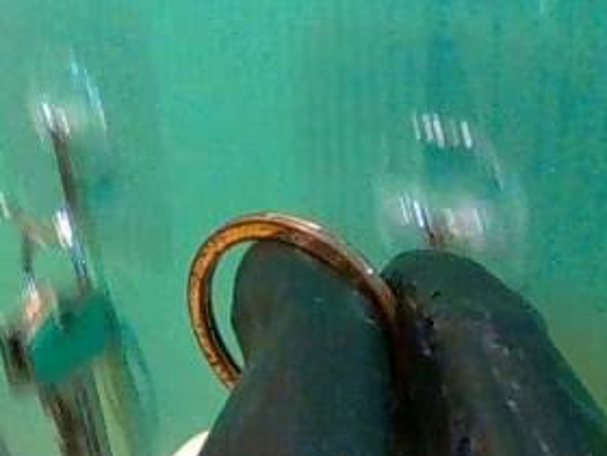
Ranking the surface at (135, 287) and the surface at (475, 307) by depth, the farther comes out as the surface at (135, 287).
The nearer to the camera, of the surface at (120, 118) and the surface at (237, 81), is the surface at (237, 81).
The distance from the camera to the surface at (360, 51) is 12.4 cm.
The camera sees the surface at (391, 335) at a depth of 8.8 cm.
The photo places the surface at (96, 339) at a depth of 19.4 cm.
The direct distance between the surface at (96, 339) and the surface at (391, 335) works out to 12.1 cm.
